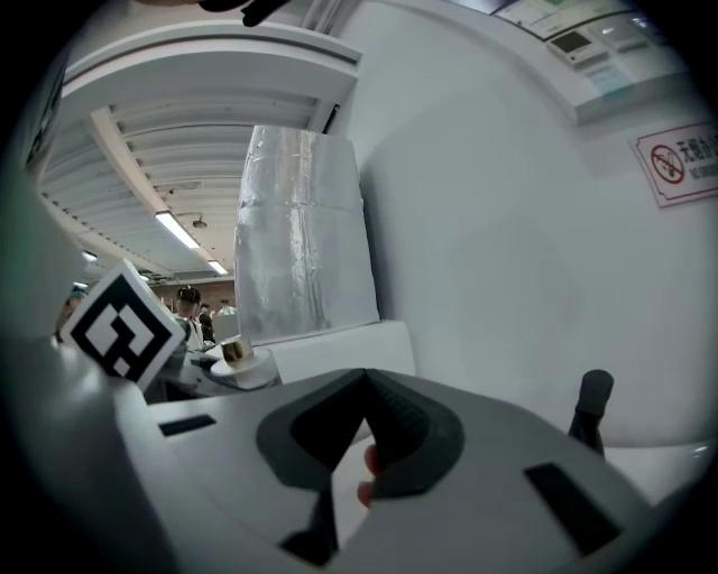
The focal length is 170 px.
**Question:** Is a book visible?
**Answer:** no

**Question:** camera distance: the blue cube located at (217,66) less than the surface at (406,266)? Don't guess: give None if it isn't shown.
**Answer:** None

